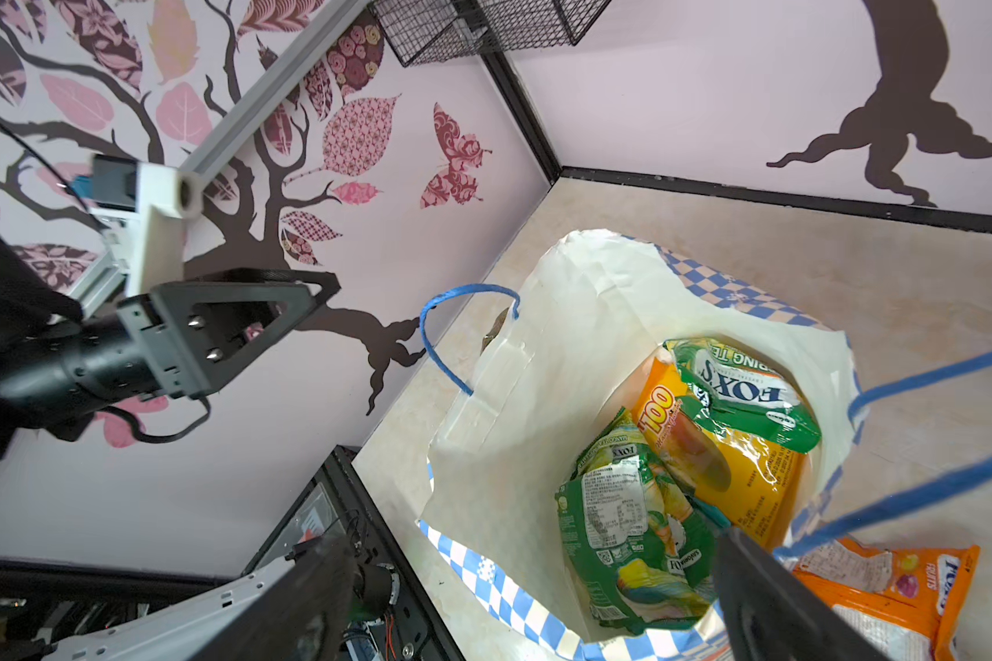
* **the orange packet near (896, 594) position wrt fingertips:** 27 centimeters right, 20 centimeters down and 12 centimeters forward
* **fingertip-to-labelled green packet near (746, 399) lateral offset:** 18 centimeters right
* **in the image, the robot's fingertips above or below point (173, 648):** above
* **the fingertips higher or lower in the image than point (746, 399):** lower
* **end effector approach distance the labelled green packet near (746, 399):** 22 centimeters
